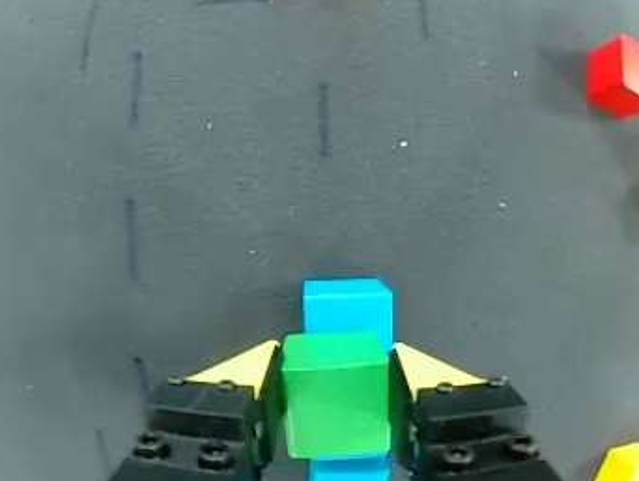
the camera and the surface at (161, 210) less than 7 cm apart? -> no
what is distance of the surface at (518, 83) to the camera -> approximately 15.8 cm
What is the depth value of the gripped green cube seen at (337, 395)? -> approximately 10.3 cm
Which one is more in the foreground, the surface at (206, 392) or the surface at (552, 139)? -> the surface at (206, 392)
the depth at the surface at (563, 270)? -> approximately 16.4 cm
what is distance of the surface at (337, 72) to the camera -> approximately 15.6 cm
